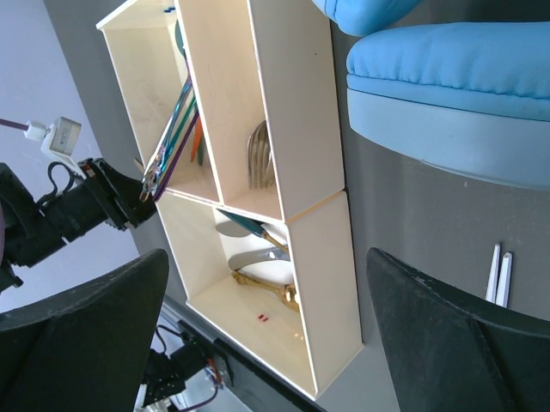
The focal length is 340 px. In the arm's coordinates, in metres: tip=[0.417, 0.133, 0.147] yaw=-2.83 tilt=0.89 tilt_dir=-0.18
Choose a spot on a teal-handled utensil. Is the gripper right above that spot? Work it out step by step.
Teal-handled utensil: pixel (259, 229)
Going straight down, the gripper lands at: (408, 177)
Gap right in the picture ≈ -0.139 m
Gap up in the picture ≈ -0.100 m
Picture right, in the arm's axes = (cos(yaw), sin(yaw)) = (cos(-2.83), sin(-2.83)) = (-0.952, -0.307)
Picture up, in the arm's axes = (-sin(yaw), cos(yaw)) = (0.307, -0.952)
Move = gap right * picture right + gap up * picture up = -0.139 * (-0.952, -0.307) + (-0.100) * (0.307, -0.952) = (0.102, 0.138) m
New position = tip + move = (0.417, 0.133) + (0.102, 0.138) = (0.519, 0.271) m
Distance to move = sqrt(0.102^2 + 0.138^2) = 0.172 m
Lined up (within 0.02 m)? 0.172 >= 0.02, so no
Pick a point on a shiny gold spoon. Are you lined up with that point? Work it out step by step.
Shiny gold spoon: pixel (287, 293)
Going straight down, the gripper lands at: (408, 177)
Gap right in the picture ≈ -0.100 m
Gap up in the picture ≈ -0.166 m
Picture right, in the arm's axes = (cos(yaw), sin(yaw)) = (cos(-2.83), sin(-2.83)) = (-0.952, -0.307)
Picture up, in the arm's axes = (-sin(yaw), cos(yaw)) = (0.307, -0.952)
Move = gap right * picture right + gap up * picture up = -0.100 * (-0.952, -0.307) + (-0.166) * (0.307, -0.952) = (0.044, 0.189) m
New position = tip + move = (0.417, 0.133) + (0.044, 0.189) = (0.461, 0.322) m
Distance to move = sqrt(0.044^2 + 0.189^2) = 0.194 m
Lined up (within 0.02 m)? 0.194 >= 0.02, so no
